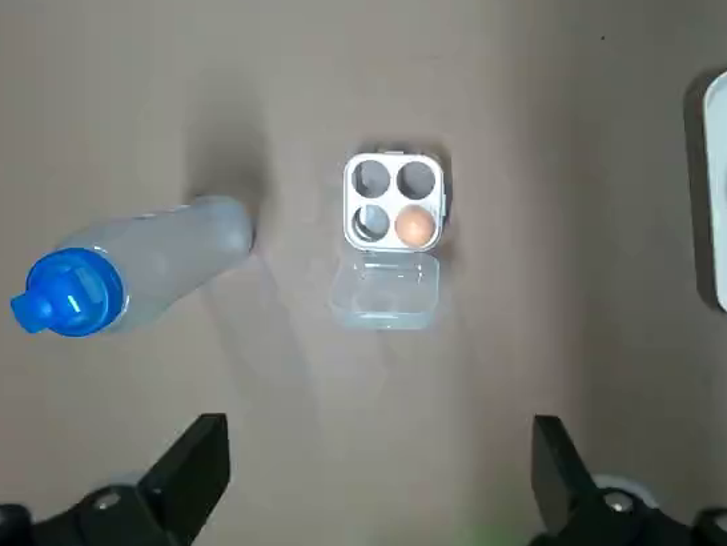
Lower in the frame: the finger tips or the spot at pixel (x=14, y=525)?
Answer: the spot at pixel (x=14, y=525)
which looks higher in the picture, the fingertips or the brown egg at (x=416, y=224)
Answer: the brown egg at (x=416, y=224)
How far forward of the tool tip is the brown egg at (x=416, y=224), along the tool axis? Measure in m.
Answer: around 0.385 meters
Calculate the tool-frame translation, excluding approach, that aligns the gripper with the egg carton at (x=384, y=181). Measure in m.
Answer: 0.028 meters left and 0.078 meters up
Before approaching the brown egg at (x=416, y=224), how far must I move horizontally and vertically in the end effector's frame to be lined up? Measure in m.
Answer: 0.007 meters right and 0.034 meters up
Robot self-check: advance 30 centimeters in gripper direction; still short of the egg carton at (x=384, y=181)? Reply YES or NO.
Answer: YES
